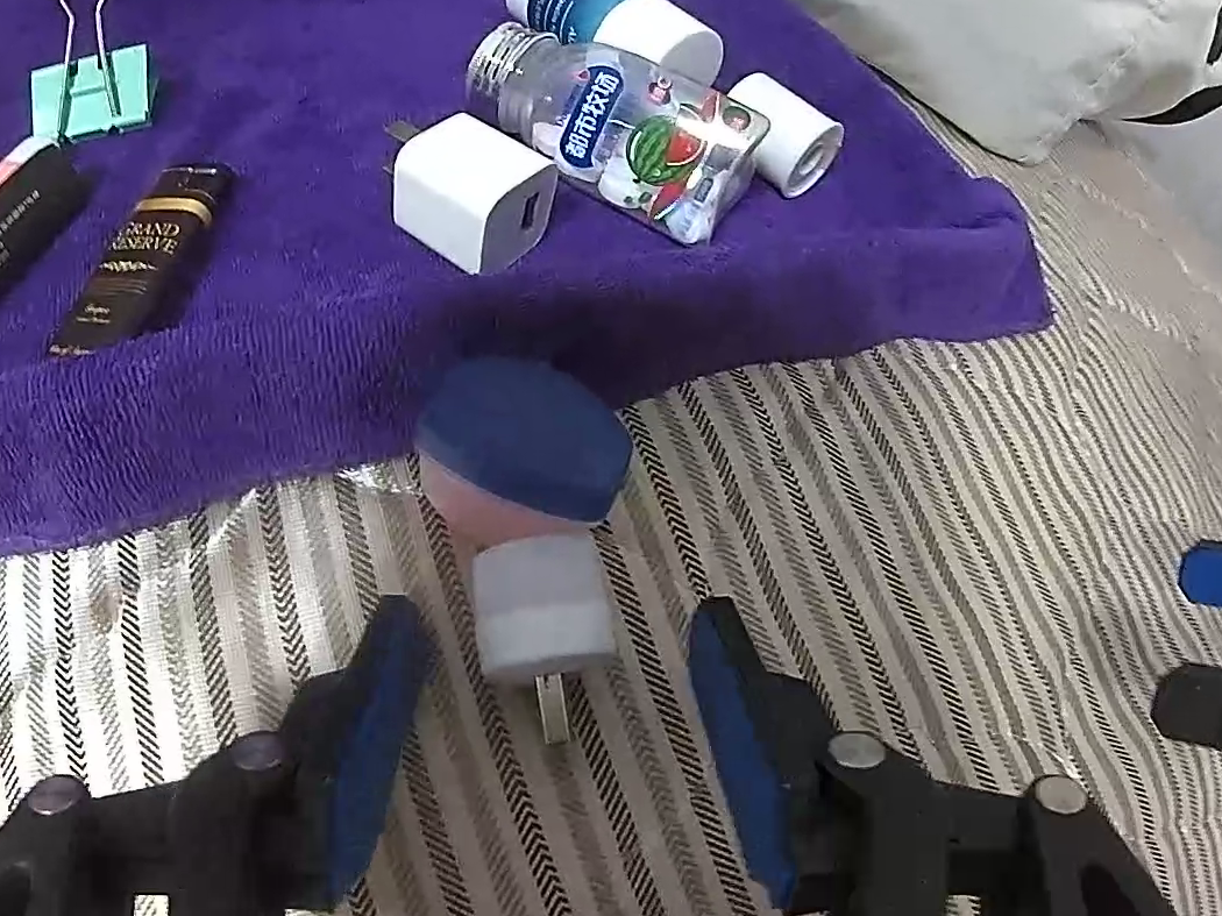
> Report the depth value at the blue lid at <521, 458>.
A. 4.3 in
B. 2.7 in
A
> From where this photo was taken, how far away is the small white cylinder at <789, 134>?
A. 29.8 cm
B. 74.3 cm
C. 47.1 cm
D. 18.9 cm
D
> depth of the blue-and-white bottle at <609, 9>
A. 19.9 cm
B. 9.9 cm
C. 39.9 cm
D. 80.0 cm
A
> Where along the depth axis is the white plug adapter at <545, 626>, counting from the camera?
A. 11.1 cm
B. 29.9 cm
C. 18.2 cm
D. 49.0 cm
A
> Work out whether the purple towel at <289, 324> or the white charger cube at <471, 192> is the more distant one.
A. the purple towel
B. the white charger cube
B
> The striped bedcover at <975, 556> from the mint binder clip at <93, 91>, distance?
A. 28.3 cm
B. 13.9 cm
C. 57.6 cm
A
